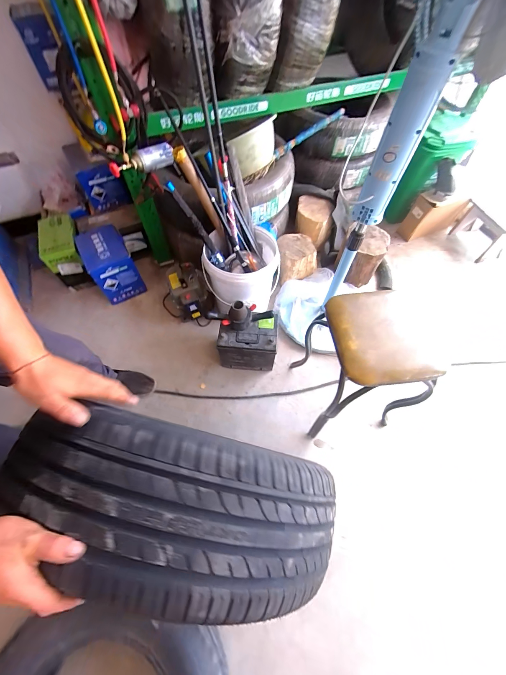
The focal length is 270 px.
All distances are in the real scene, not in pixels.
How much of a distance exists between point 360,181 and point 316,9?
714mm

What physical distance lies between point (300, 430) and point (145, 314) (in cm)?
88.9

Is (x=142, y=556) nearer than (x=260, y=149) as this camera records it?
Yes

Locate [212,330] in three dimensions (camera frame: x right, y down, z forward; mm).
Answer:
(-191, -34, 1251)

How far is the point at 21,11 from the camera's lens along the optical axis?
896mm

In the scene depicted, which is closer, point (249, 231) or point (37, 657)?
point (37, 657)

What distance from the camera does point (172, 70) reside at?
0.84 meters

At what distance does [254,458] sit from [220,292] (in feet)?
2.61

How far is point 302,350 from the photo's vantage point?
1181mm

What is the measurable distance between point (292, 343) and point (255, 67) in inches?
39.88

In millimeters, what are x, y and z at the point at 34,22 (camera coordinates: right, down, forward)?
(-739, -1064, 901)

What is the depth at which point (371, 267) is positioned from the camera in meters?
1.26

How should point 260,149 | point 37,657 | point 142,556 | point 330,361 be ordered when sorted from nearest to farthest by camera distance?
point 142,556 → point 37,657 → point 260,149 → point 330,361

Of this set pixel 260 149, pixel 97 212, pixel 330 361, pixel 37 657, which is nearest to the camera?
pixel 37 657

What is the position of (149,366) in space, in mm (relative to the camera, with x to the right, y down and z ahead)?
(-446, 126, 1152)

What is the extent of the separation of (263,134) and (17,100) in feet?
3.38

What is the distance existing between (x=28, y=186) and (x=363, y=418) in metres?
1.86

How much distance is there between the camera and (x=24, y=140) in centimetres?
118.8

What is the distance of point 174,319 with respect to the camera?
127.5 cm

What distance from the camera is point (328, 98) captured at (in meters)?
1.21

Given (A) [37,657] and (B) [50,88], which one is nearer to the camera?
(A) [37,657]

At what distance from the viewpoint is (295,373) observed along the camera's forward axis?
3.748 ft

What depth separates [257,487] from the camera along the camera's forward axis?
37.2 centimetres
